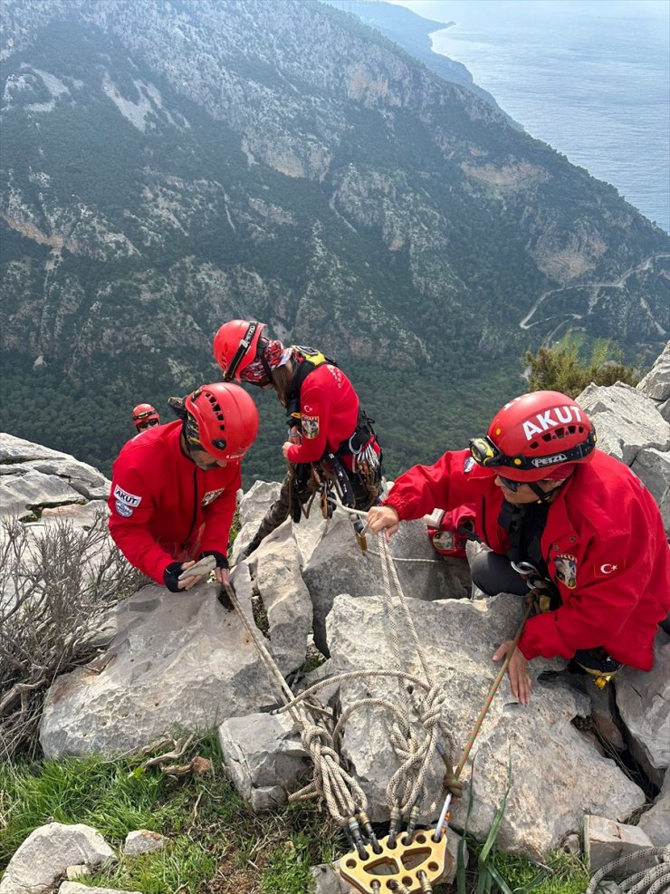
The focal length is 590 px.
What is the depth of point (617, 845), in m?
2.633
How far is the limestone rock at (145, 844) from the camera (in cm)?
272.1
